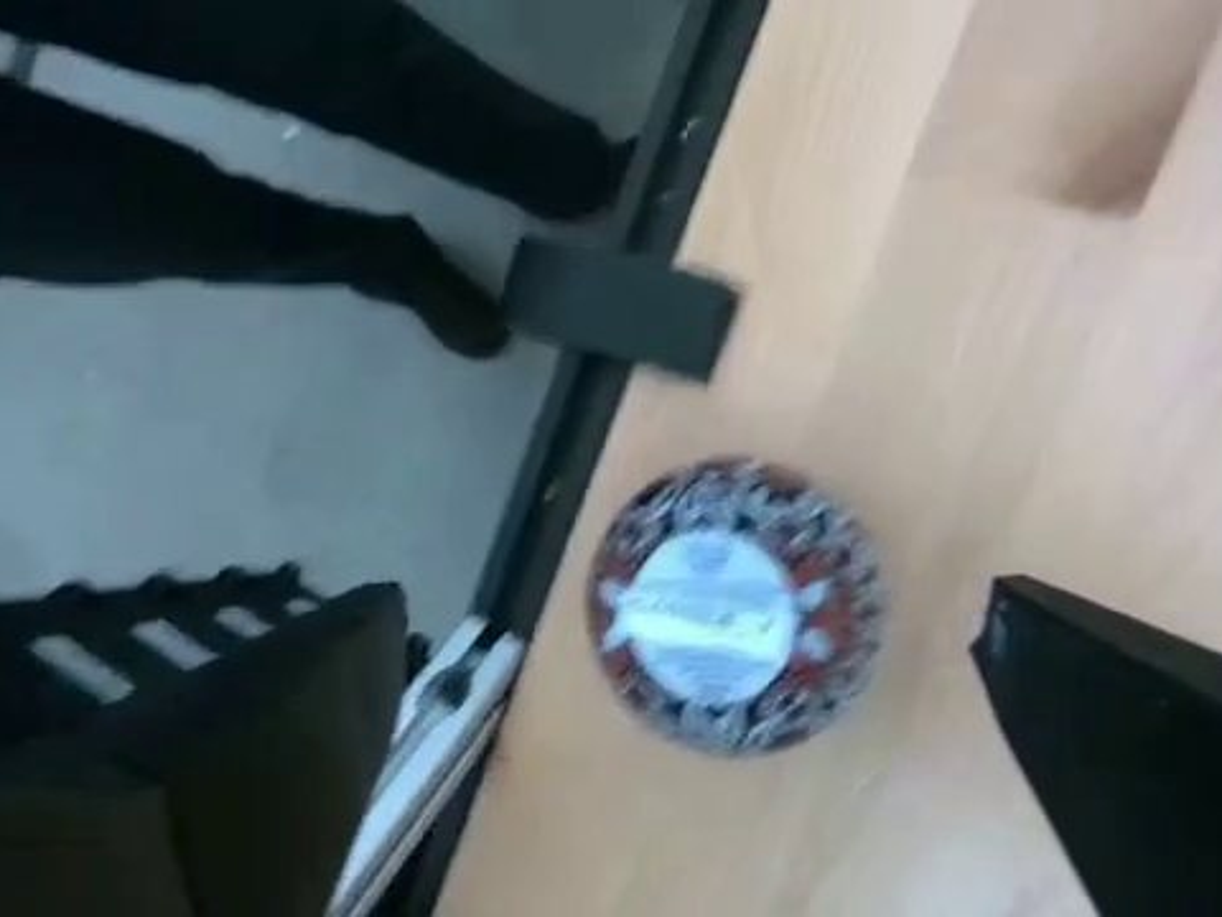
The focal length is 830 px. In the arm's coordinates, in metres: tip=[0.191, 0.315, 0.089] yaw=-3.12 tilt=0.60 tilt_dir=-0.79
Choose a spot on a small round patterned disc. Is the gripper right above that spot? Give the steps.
Small round patterned disc: at (739, 602)
Spot straight below the gripper: (782, 583)
Error right in the image ≈ -0.008 m
Error up in the image ≈ -0.004 m
Image right, in the arm's axes = (cos(yaw), sin(yaw)) = (cos(-3.12), sin(-3.12)) = (-1.000, -0.022)
Image up, in the arm's axes = (-sin(yaw), cos(yaw)) = (0.022, -1.000)
Move = error right * image right + error up * image up = -0.008 * (-1.000, -0.022) + (-0.004) * (0.022, -1.000) = (0.008, 0.004) m
Target = tip + move = (0.191, 0.315) + (0.008, 0.004) = (0.199, 0.319) m
Distance to move = sqrt(0.008^2 + 0.004^2) = 0.009 m
Lined up (within 0.02 m)? 0.009 < 0.02, so yes
